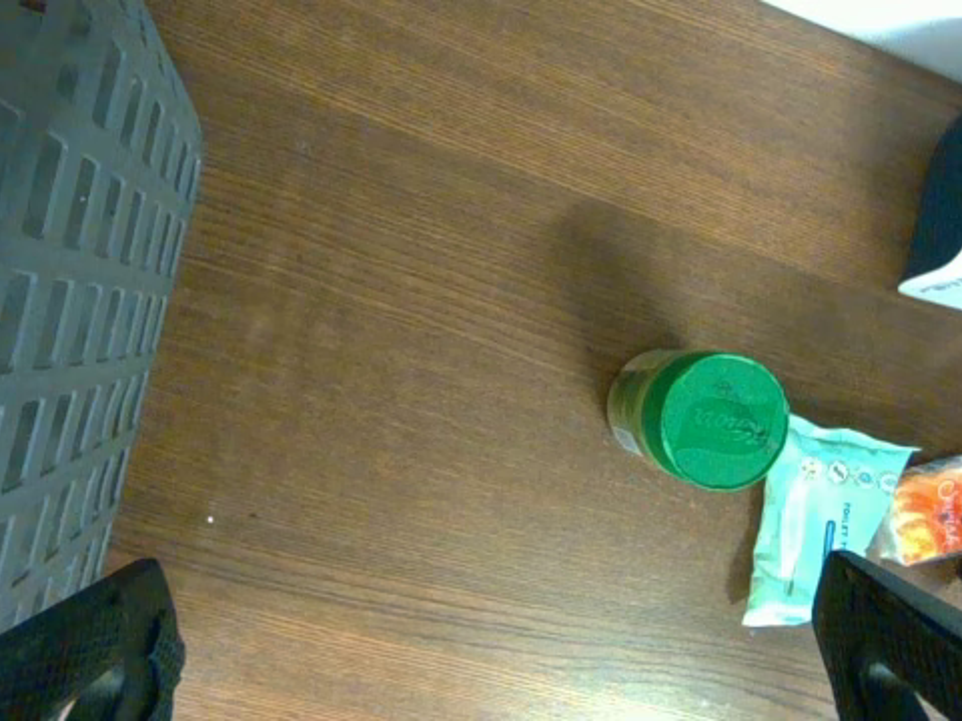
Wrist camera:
Nearer to the end effector: the packet near (838,469) or the gray basket near (31,159)? -> The gray basket
